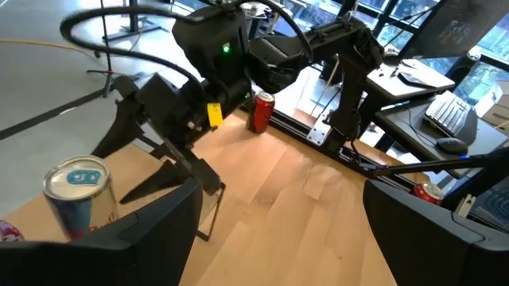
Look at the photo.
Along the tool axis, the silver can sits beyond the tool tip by 10 centimetres.
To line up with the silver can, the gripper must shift left.
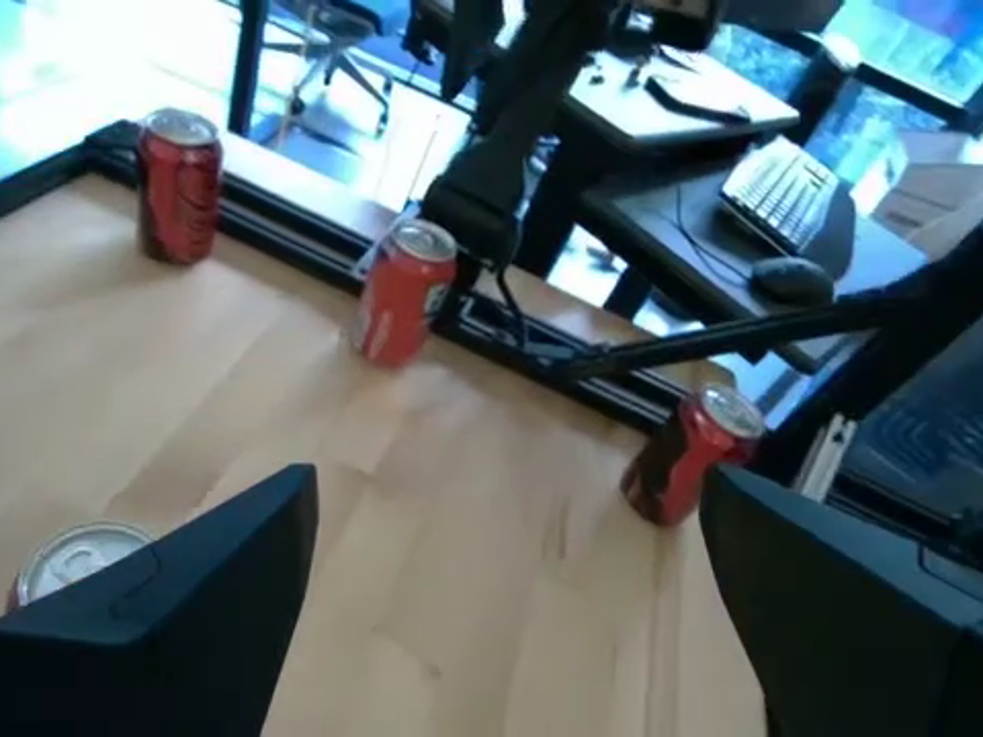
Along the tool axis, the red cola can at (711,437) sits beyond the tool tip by 36 centimetres.
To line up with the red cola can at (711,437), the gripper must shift right.
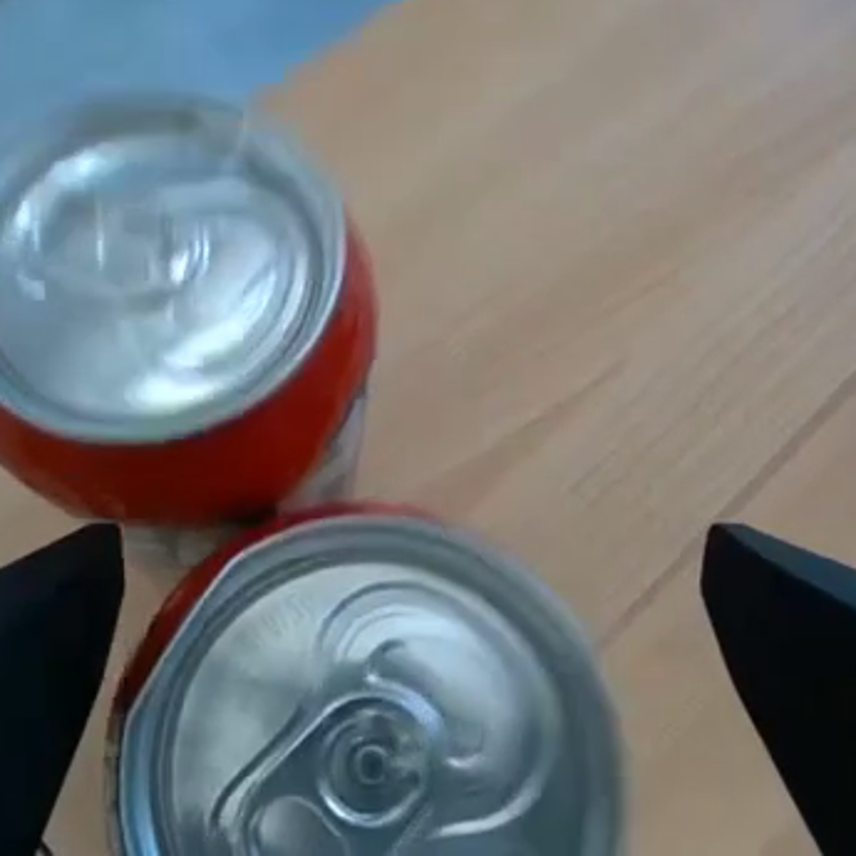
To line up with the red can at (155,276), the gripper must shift left.
